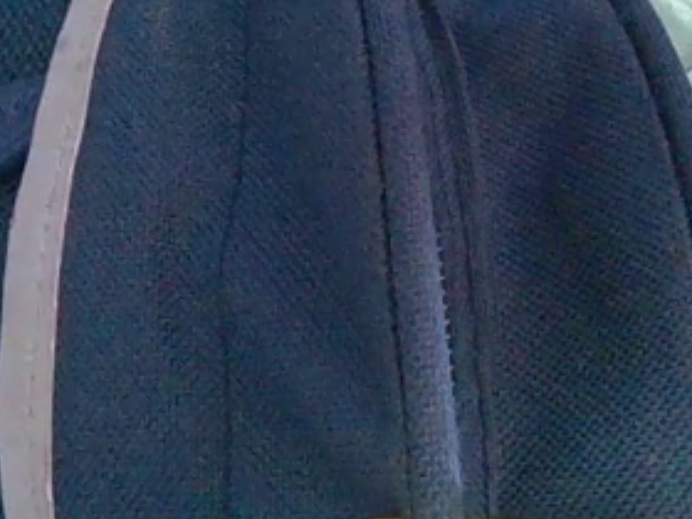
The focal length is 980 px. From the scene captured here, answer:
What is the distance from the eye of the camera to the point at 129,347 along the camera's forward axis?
12.9cm

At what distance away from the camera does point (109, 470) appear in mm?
127

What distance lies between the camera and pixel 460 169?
0.118 m

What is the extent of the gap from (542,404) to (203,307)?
0.045 m

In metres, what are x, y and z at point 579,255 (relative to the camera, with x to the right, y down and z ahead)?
(0.027, 0.000, 0.109)

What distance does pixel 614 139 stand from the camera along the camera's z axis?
11.0 cm

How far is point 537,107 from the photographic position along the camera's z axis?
118 millimetres

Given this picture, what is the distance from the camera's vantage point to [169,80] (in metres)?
0.137

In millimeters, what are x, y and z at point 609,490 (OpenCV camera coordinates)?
(27, 24, 98)

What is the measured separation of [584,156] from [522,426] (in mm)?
32

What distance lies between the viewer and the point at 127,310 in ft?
0.428

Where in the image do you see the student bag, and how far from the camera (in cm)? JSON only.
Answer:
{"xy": [260, 268], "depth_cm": 12.1}

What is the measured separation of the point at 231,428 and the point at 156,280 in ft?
0.075

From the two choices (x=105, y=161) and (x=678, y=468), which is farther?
(x=105, y=161)

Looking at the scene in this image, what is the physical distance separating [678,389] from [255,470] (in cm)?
5.0

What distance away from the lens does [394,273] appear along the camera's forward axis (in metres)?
0.094
